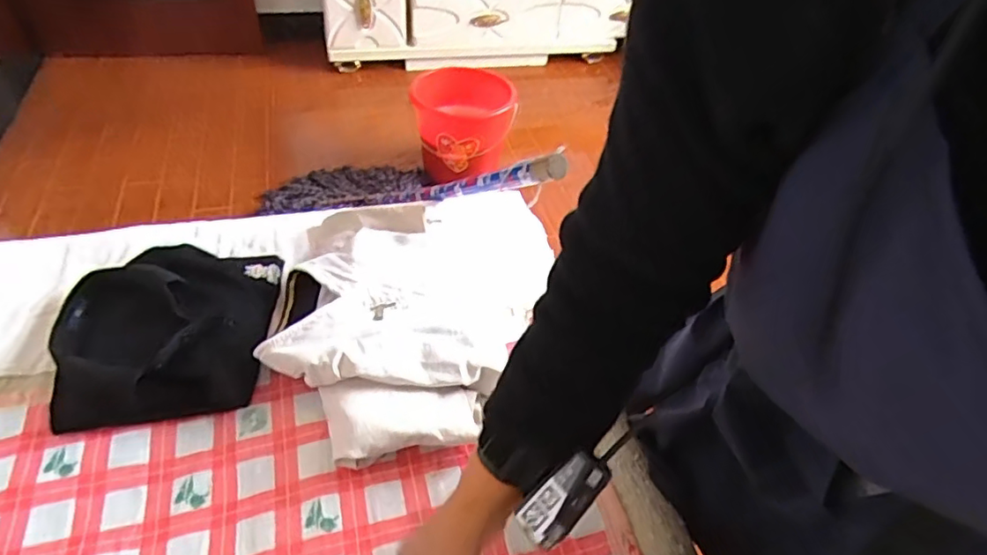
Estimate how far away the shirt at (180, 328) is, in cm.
73.4
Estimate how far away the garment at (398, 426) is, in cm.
66.3
